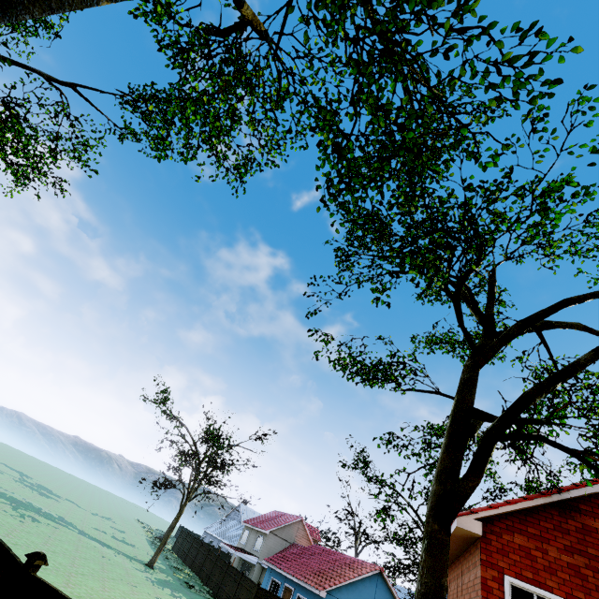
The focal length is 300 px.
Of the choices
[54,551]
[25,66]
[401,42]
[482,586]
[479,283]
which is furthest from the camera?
[25,66]

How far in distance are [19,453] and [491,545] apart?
322ft

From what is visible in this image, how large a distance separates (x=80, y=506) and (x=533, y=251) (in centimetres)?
5495

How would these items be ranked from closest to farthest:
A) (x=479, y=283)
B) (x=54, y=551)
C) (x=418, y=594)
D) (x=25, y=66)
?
1. (x=418, y=594)
2. (x=479, y=283)
3. (x=54, y=551)
4. (x=25, y=66)

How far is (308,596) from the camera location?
24.2 meters

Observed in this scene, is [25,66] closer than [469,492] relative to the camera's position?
No

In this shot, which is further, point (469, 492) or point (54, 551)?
point (54, 551)

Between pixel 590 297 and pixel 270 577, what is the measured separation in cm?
3576

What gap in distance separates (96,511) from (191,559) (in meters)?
18.0

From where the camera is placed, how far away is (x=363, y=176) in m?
8.59

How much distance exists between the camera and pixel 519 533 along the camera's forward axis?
26.4 feet

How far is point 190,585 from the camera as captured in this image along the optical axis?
24766mm

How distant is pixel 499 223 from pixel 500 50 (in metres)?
3.81

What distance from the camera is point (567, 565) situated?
7453 mm

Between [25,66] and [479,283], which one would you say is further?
[25,66]

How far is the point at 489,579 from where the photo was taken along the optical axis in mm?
7547

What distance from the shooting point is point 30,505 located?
24.4 meters

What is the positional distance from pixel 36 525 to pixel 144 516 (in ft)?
255

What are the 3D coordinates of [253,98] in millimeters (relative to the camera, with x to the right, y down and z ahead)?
(-1928, -8353, 12461)

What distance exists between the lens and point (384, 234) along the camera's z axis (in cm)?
954

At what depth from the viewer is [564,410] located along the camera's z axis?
12820mm

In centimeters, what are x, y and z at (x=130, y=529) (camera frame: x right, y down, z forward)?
(-2355, 3203, 4175)

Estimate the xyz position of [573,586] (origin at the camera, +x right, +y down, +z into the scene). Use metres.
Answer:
(6.58, 6.89, 7.20)
